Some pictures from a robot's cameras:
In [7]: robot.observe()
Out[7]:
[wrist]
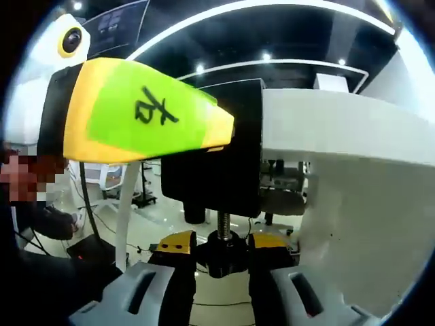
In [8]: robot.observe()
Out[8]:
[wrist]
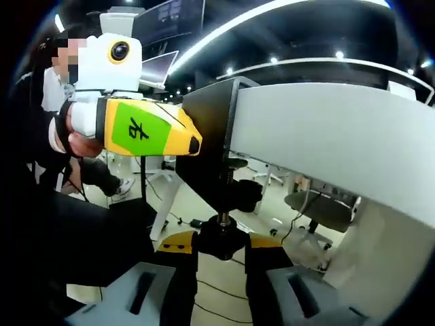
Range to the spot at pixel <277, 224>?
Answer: 1.236 m.
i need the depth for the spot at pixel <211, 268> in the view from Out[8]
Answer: 0.658 m.
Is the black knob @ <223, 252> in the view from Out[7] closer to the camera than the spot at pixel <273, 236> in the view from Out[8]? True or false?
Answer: True.
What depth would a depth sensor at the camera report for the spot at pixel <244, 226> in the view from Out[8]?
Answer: 1.156 m.
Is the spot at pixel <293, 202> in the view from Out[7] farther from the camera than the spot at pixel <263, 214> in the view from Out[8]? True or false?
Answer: False.
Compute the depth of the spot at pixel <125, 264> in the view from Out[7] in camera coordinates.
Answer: 0.487 m.
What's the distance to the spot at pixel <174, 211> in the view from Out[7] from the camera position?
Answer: 1.611 m.
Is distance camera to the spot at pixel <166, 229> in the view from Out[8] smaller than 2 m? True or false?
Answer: True.
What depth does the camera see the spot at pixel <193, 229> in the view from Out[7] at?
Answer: 1.227 m.
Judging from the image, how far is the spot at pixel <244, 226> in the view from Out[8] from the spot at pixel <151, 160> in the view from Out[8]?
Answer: 1.282 m.
